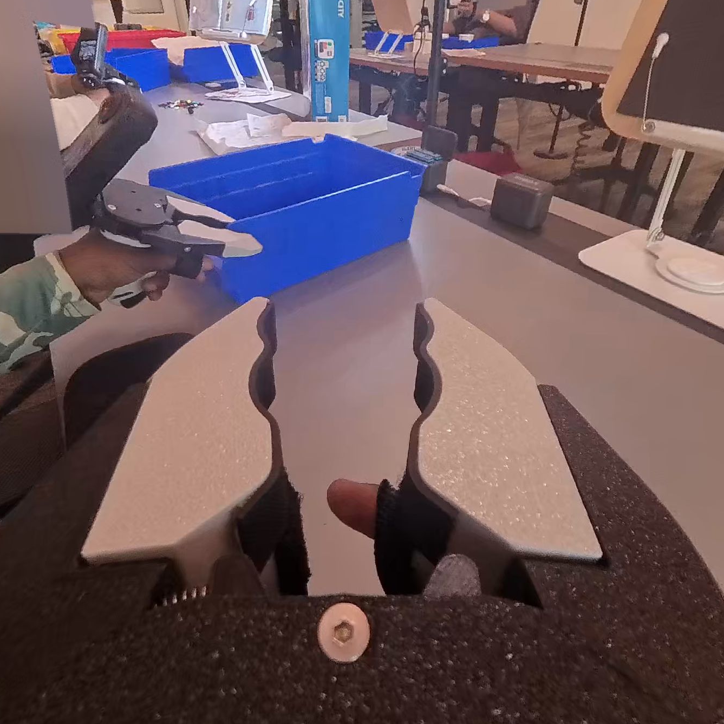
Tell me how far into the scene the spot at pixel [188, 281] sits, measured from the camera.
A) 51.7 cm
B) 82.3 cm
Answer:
A
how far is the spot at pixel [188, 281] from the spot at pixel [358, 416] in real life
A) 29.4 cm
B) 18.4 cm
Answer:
A
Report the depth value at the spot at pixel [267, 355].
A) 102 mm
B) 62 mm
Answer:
A
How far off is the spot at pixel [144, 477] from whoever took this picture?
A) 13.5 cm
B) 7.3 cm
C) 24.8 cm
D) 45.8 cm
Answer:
B
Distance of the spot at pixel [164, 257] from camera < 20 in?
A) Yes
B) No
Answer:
A
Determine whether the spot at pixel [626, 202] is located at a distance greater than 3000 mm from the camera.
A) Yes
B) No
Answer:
B
